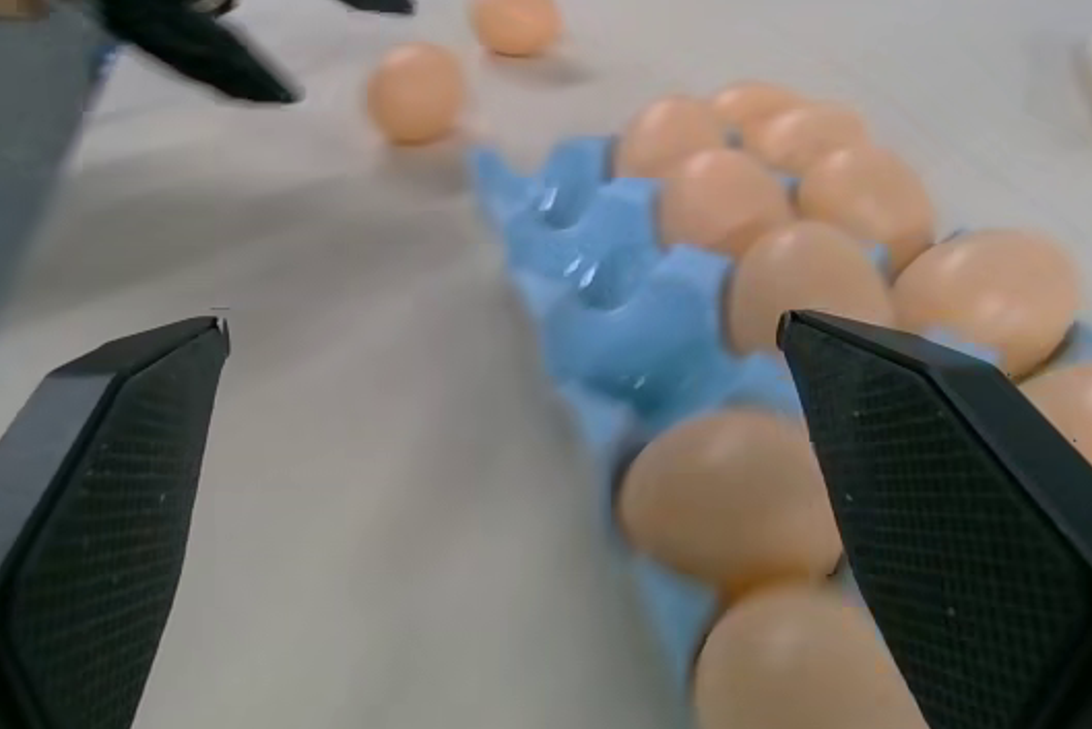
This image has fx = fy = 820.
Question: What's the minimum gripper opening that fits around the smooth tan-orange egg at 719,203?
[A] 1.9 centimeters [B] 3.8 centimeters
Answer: B

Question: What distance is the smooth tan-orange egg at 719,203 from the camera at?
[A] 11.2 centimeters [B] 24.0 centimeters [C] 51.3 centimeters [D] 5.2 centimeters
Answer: B

